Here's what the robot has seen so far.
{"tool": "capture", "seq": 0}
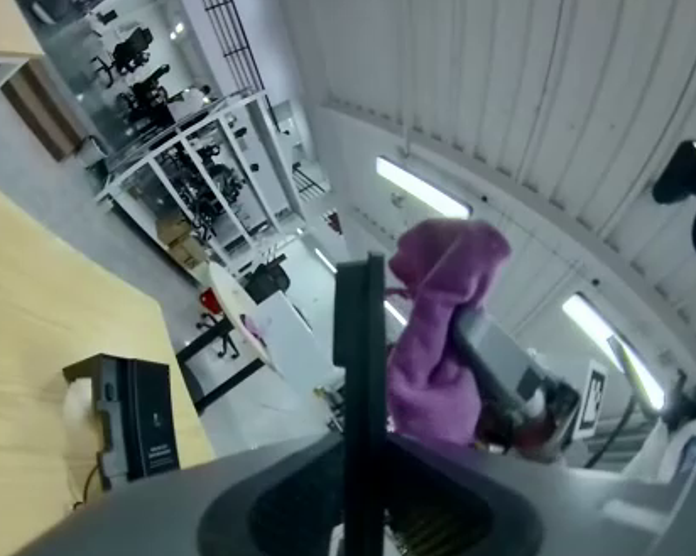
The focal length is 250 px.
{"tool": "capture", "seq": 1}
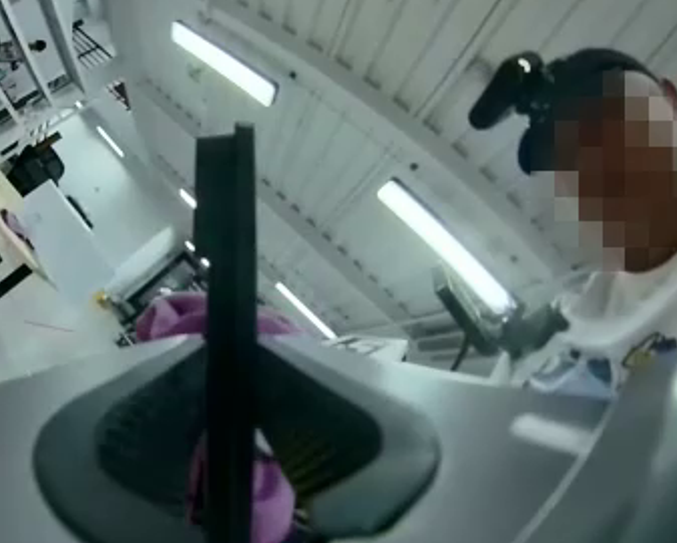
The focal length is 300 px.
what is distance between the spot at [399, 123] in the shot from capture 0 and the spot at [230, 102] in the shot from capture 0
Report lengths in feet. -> About 6.0 feet
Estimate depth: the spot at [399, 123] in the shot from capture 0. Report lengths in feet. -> About 8.0 feet
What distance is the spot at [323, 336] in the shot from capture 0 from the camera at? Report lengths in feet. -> About 15.6 feet
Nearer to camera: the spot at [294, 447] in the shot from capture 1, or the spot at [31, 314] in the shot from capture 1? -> The spot at [294, 447] in the shot from capture 1
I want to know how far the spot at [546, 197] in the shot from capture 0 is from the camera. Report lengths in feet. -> About 5.1 feet
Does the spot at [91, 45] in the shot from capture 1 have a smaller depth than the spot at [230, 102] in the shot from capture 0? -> No
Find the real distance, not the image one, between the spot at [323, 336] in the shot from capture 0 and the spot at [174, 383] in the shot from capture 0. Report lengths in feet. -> About 14.4 feet
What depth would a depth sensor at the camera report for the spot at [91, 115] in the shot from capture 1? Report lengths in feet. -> About 11.3 feet
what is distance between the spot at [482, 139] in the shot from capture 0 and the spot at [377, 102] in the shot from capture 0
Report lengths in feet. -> About 4.2 feet
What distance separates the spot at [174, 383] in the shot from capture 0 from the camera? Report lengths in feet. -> About 1.5 feet
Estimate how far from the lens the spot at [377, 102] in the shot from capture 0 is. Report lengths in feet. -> About 8.1 feet
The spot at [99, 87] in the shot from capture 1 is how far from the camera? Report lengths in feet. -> About 8.3 feet
